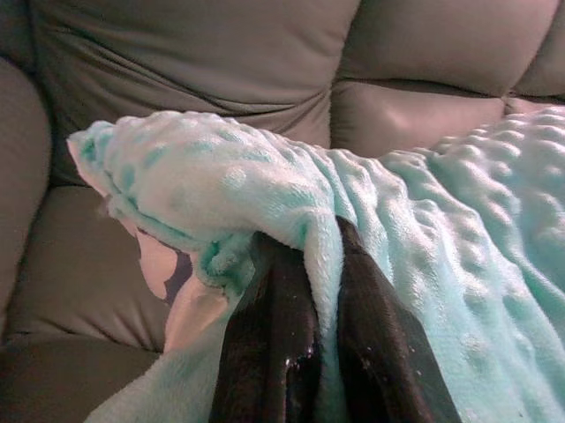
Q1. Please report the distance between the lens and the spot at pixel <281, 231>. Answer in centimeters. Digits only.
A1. 7.9

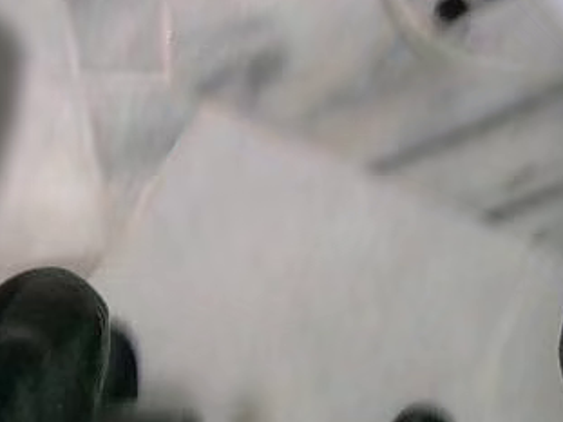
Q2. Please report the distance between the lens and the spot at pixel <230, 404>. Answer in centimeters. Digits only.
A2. 64.2

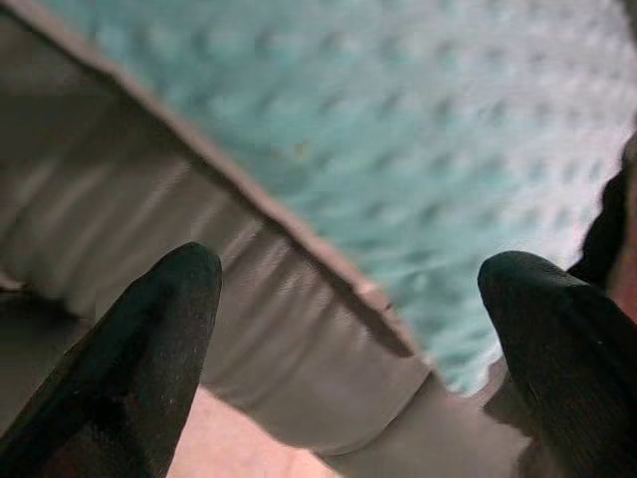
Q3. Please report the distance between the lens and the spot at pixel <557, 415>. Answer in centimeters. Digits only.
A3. 7.2

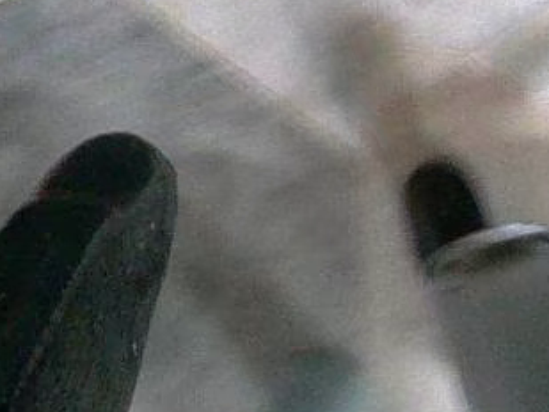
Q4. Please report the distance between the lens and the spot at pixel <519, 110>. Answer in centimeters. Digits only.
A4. 59.7

